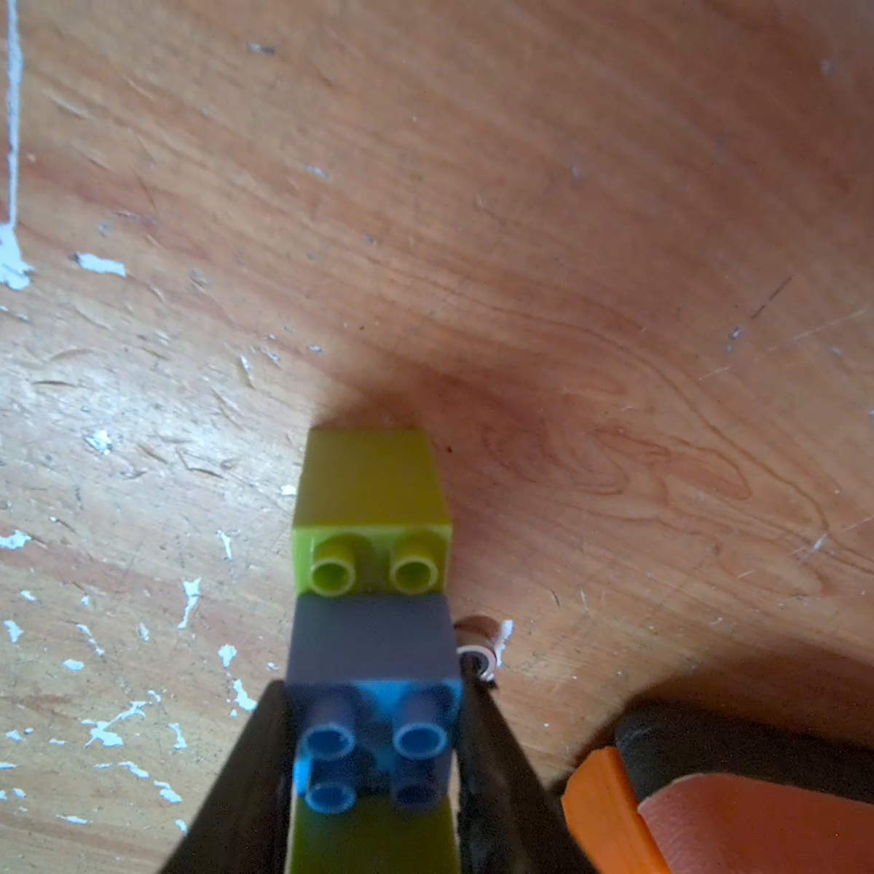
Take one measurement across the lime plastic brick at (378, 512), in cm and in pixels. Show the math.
Actual span ≈ 3.0 cm
Edges: (294, 512), (448, 512)
Span in pixels = 448 − 294 = 154 px
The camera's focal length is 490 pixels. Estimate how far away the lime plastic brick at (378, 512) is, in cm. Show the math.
Distance from the camera = focal length × actual span ÷ span in pixels = 490 × 3.0 ÷ 154 = 9.5 cm
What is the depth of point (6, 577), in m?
0.15
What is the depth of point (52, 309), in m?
0.11
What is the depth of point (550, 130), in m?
0.10
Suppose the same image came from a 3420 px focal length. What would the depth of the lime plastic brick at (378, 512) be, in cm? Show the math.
Distance from the camera = focal length × actual span ÷ span in pixels = 3420 × 3.0 ÷ 154 = 66.6 cm
